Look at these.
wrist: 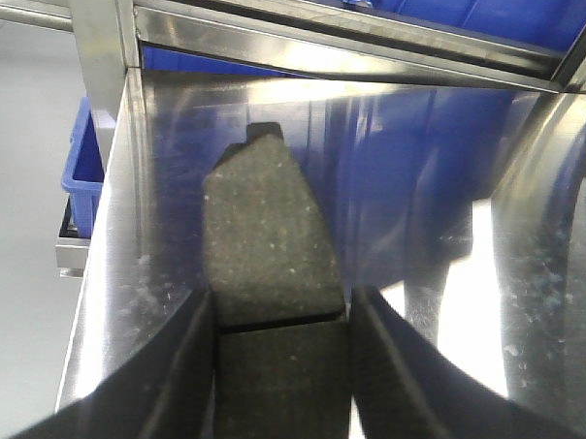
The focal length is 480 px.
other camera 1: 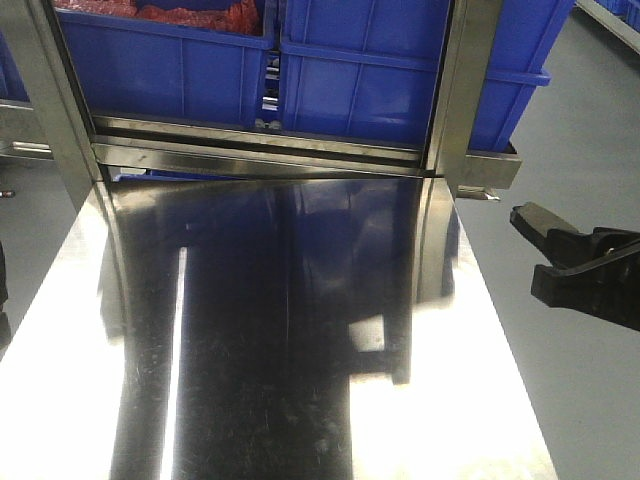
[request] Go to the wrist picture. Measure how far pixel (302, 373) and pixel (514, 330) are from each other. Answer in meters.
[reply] 0.333
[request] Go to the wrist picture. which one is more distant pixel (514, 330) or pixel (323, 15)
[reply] pixel (323, 15)
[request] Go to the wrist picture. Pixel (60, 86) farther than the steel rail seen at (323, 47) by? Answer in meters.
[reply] 1.174
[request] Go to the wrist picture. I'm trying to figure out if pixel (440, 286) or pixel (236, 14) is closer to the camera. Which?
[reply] pixel (440, 286)
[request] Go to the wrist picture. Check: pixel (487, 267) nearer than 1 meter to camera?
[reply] Yes.
